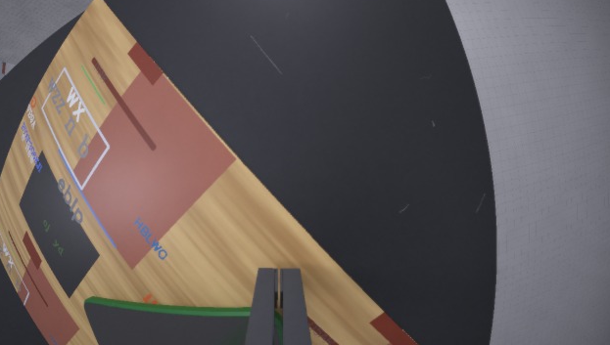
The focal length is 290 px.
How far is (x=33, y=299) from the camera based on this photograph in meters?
0.157

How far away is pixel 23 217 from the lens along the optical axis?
5.99 inches

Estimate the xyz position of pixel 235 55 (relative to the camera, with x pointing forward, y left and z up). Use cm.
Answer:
(12.5, 3.3, 5.6)

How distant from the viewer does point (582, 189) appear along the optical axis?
2.545 ft

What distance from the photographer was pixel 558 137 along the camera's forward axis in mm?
784

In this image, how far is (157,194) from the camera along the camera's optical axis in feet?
0.435

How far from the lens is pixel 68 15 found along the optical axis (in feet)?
1.279

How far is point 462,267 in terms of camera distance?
0.387 ft

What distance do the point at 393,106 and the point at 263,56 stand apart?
2.48 inches

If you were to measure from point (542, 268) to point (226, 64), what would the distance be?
127.8 centimetres

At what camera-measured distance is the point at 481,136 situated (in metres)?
0.114

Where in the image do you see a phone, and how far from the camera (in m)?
[171, 339], 0.128 m

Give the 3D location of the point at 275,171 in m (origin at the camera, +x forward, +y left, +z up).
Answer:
(0.126, 0.013, 0.000)

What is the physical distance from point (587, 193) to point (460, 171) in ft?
4.249

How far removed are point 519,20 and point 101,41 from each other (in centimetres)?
126.5
